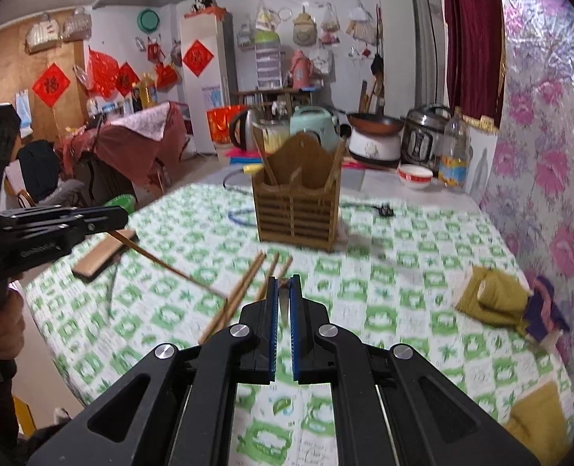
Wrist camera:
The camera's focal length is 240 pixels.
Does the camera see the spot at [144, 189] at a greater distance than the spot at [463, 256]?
yes

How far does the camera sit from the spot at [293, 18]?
173.9 centimetres

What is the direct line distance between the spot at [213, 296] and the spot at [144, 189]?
201.4 centimetres

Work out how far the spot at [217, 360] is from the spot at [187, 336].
25.5 centimetres

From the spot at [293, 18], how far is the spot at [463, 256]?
264.4 centimetres

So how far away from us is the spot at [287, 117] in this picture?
201.5 centimetres

